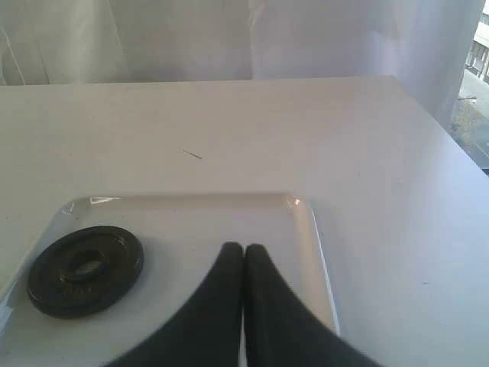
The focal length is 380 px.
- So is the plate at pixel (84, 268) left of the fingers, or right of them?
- left
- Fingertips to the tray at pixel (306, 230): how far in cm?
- 24.2 centimetres
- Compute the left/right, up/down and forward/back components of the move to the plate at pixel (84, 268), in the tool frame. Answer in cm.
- left 13.4 centimetres, then down 12.4 centimetres, then forward 17.4 centimetres
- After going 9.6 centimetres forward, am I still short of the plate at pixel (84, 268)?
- yep
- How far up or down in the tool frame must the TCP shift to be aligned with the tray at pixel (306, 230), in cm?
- down 10.8 centimetres
